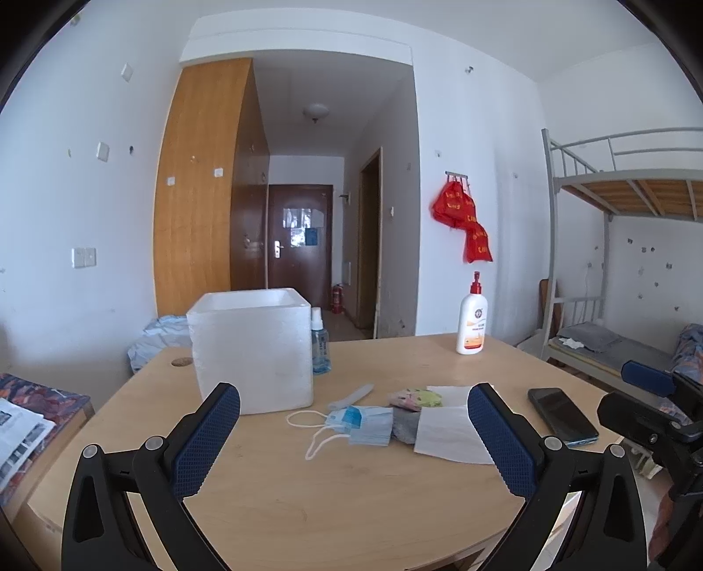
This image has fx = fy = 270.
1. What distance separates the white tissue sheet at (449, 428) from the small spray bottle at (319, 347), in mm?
292
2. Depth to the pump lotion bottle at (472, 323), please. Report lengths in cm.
59.0
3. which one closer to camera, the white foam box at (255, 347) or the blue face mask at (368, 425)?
blue face mask
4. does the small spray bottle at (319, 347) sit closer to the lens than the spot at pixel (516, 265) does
yes
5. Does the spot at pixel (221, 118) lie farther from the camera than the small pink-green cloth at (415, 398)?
yes
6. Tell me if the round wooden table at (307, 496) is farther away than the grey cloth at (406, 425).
no
